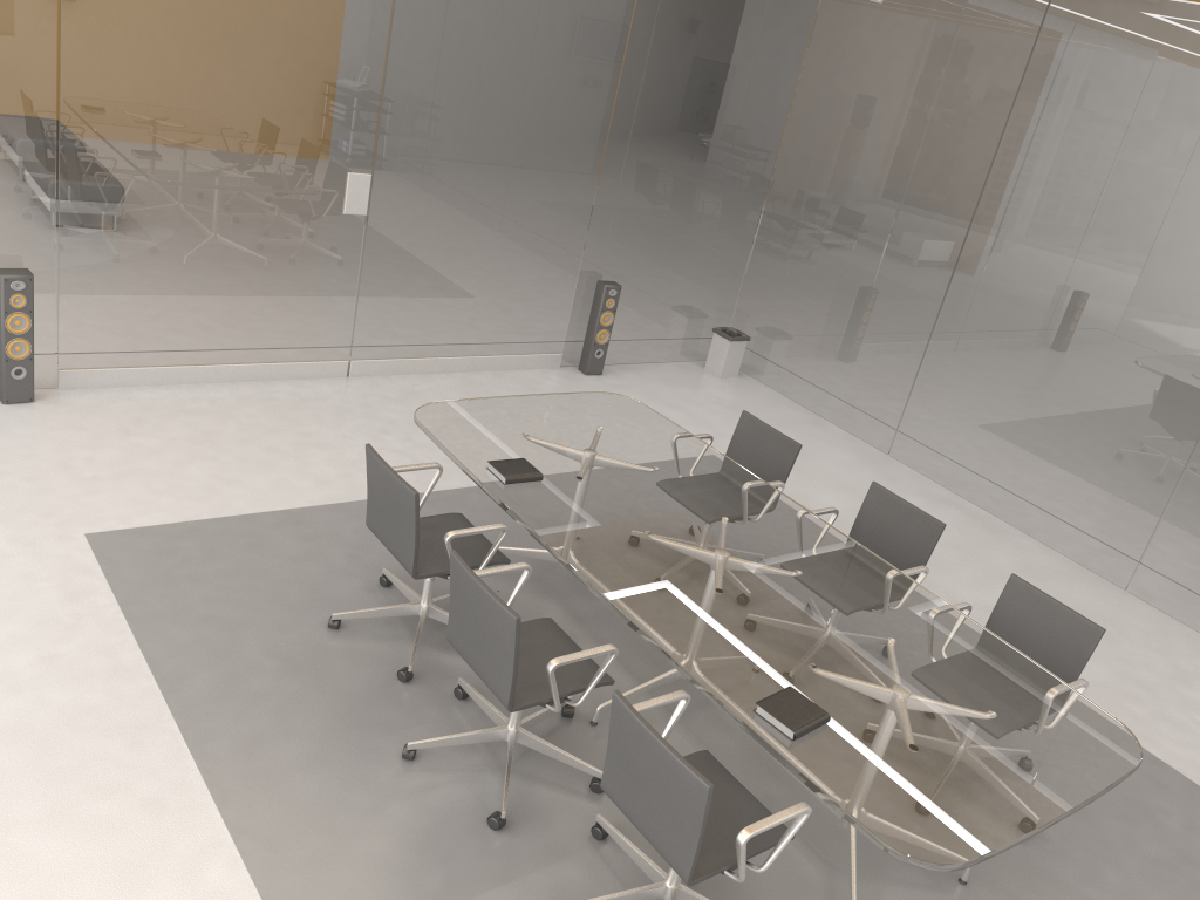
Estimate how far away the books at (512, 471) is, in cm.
429.9
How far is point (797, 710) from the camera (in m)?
3.15
